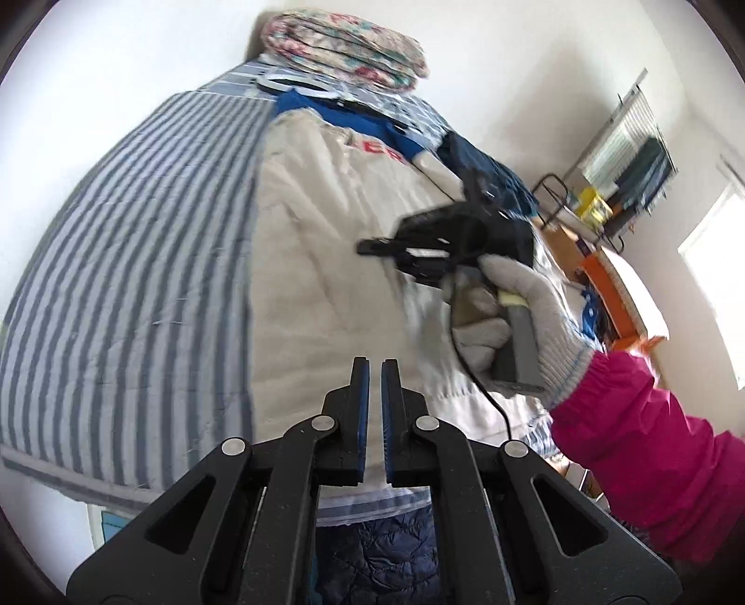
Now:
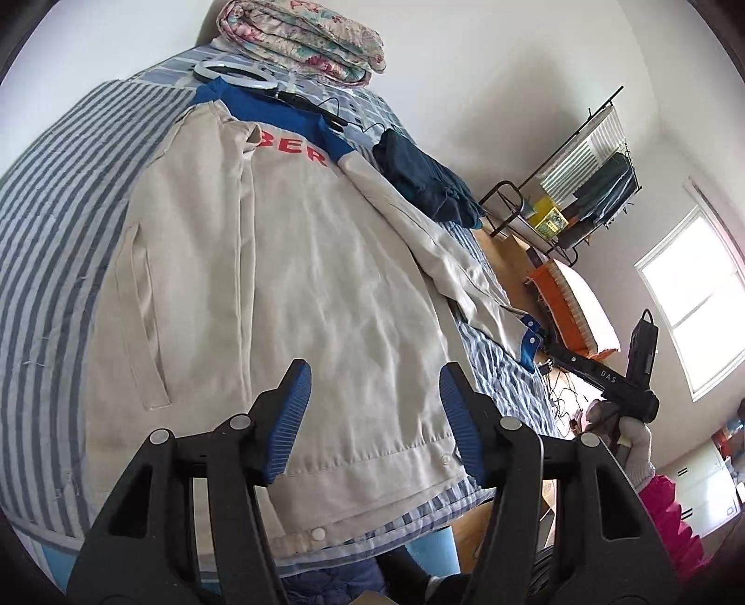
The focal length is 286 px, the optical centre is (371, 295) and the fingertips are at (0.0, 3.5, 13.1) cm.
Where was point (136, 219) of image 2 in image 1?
[275, 200]
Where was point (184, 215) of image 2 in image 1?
[315, 199]
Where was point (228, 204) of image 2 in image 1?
[346, 192]
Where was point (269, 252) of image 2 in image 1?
[383, 230]
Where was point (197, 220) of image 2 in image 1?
[327, 203]
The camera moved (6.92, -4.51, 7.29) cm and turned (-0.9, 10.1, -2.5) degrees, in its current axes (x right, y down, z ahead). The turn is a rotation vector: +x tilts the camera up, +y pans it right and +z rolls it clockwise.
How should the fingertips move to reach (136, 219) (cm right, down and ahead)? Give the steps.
In image 1: (275, 200)
Lens distortion: too large to triangulate
Depth: about 19.1 cm
Right of the camera: about -21.8 cm
Down from the camera: about -7.1 cm
Offset = (right, down, depth) - fingertips = (-21.8, -7.1, 19.1) - (0.0, 3.5, 13.1) = (-21.8, -10.6, 6.0) cm
Would closing now pinch that exact spot? no
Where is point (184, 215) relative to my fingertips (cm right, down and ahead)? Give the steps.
In image 1: (315, 199)
Lens distortion: too large to triangulate
Depth: about 23.4 cm
Right of the camera: about -18.8 cm
Down from the camera: about -8.1 cm
Offset = (right, down, depth) - fingertips = (-18.8, -8.1, 23.4) - (0.0, 3.5, 13.1) = (-18.8, -11.6, 10.3) cm
Would closing now pinch that exact spot? no
